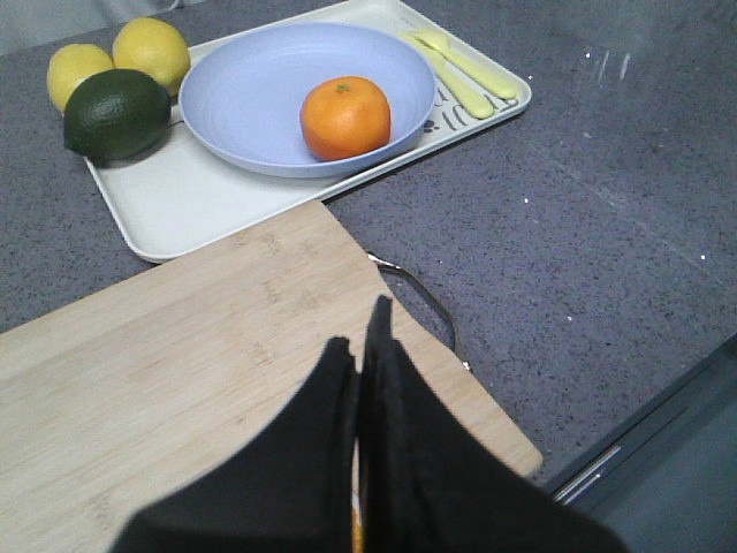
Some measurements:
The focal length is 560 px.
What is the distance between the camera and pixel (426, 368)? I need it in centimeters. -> 33.0
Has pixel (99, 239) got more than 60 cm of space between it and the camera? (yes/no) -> no
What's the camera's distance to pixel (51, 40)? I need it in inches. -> 24.5
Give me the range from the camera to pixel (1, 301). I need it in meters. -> 0.384
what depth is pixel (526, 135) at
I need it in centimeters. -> 50.1
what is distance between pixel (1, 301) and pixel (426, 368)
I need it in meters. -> 0.288
